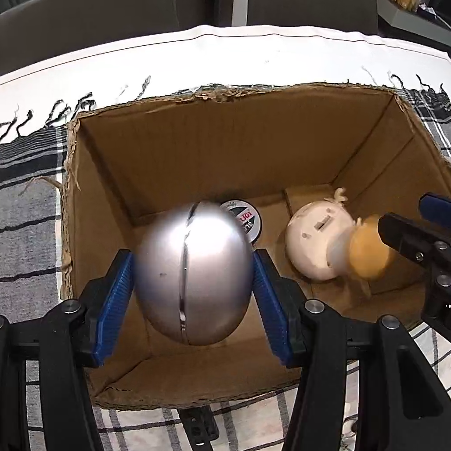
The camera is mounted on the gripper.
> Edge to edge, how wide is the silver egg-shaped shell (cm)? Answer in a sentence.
A grasp on the silver egg-shaped shell requires a jaw opening of about 4.9 centimetres.
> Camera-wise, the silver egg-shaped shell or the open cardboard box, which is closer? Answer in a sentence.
Of the silver egg-shaped shell and the open cardboard box, the camera is closer to the silver egg-shaped shell.
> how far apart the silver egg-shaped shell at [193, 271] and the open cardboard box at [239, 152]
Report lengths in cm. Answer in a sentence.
The distance separating the silver egg-shaped shell and the open cardboard box is roughly 11.8 centimetres.
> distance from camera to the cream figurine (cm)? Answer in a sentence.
The cream figurine sits 20.6 centimetres from the camera.
